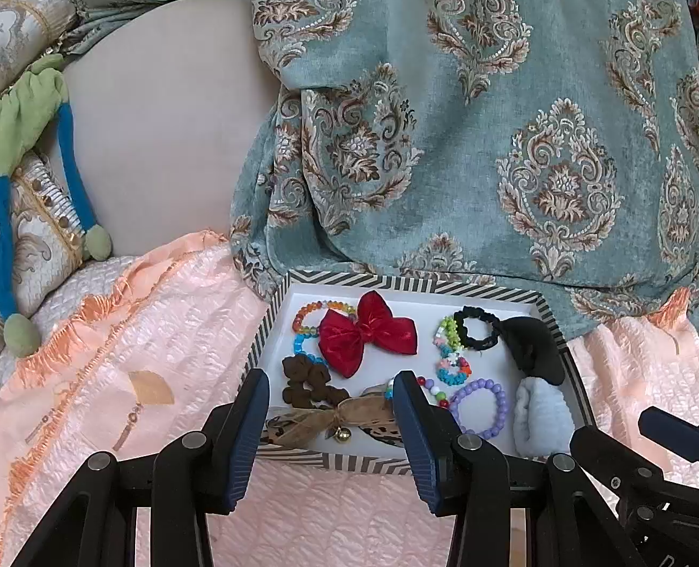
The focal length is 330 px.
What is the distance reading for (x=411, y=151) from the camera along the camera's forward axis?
381mm

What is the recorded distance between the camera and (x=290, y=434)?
23.3 cm

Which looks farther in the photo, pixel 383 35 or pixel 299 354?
pixel 383 35

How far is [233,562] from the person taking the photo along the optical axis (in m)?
0.16

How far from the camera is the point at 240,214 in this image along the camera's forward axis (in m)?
0.42

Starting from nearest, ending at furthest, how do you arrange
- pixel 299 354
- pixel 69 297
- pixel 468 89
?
pixel 299 354, pixel 468 89, pixel 69 297

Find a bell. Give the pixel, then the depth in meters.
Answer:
(343, 435), 0.254 meters

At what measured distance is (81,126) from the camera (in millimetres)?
452

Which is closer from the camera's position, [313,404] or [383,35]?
[313,404]

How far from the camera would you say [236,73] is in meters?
0.41

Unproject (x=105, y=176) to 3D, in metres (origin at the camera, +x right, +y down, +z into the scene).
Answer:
(-0.481, -0.223, 0.503)

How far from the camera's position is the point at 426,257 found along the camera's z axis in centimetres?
43.2

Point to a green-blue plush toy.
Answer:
(17, 122)

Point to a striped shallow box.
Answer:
(270, 318)

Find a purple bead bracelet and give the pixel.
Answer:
(481, 406)

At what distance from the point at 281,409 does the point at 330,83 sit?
35.6 cm

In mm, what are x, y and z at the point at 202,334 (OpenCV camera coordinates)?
(-171, 59, 355)

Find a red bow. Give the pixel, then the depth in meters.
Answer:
[369, 334], 0.336 meters

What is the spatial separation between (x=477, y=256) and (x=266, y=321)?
27.9 cm

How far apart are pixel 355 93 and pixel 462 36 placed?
0.16 meters

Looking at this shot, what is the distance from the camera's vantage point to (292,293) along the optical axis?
40.3 centimetres

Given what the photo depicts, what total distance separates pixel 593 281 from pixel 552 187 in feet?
0.51
